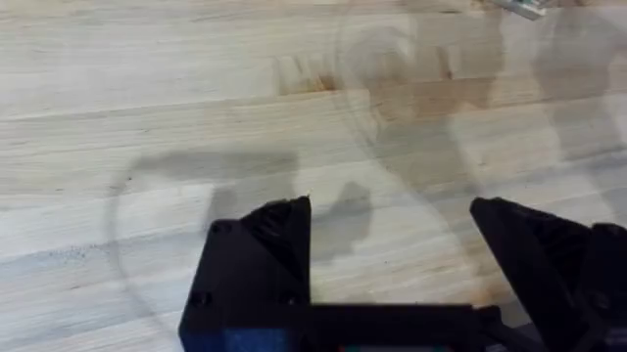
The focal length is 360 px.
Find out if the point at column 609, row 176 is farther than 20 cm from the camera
yes
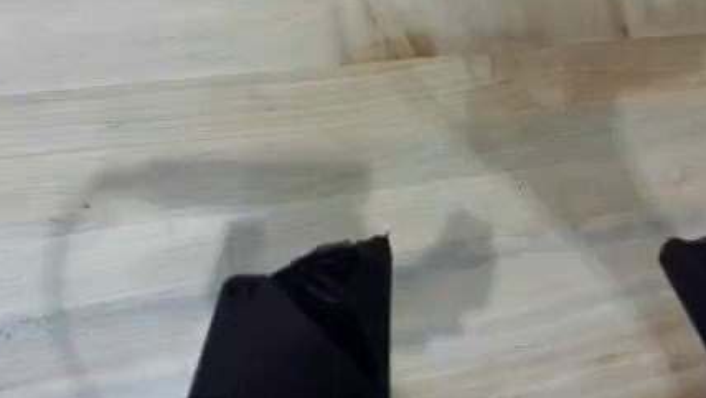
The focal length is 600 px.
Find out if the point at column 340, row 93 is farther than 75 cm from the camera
no
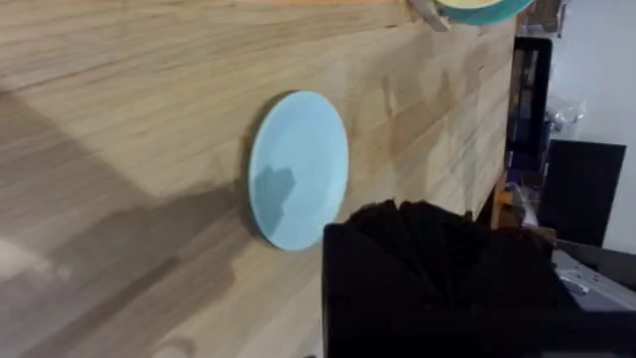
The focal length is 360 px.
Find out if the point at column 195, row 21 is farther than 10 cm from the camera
yes
